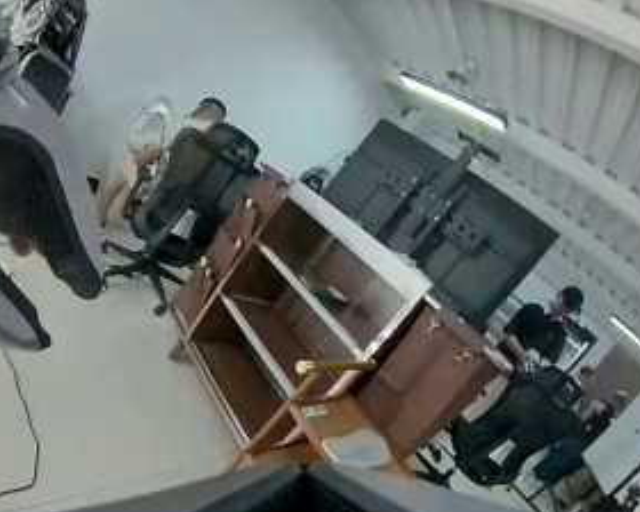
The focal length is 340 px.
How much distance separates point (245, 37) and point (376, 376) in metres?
2.92

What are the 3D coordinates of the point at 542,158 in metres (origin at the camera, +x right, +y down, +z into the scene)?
(2.176, -0.986, 3.050)

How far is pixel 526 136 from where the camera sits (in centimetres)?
312.9

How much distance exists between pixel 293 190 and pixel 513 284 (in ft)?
3.60

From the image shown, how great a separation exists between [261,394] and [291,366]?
0.32 meters

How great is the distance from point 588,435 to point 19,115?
205.83 inches

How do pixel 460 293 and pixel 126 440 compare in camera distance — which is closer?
pixel 126 440

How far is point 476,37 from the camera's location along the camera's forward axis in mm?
2454

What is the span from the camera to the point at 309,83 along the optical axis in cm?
338.3

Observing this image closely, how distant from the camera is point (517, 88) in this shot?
103.95 inches

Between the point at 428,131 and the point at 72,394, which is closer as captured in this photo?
the point at 72,394

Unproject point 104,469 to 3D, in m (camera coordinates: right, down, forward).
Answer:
(-0.729, 0.706, 0.912)

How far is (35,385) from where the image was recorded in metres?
0.99

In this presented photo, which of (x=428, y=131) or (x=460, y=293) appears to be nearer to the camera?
(x=460, y=293)

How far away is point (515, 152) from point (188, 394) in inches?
158.17

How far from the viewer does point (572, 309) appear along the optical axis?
2345mm

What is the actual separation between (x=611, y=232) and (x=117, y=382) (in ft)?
15.28

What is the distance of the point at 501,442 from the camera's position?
1.66m

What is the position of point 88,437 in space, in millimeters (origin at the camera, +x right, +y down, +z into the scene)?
(-821, 627, 974)

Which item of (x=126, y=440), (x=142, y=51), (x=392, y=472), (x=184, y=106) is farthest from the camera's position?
(x=184, y=106)

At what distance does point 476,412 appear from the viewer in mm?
1922

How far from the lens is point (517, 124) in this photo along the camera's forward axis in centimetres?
316.6

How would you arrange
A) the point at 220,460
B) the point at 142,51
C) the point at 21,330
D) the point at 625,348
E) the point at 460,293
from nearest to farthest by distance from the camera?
1. the point at 21,330
2. the point at 220,460
3. the point at 460,293
4. the point at 142,51
5. the point at 625,348
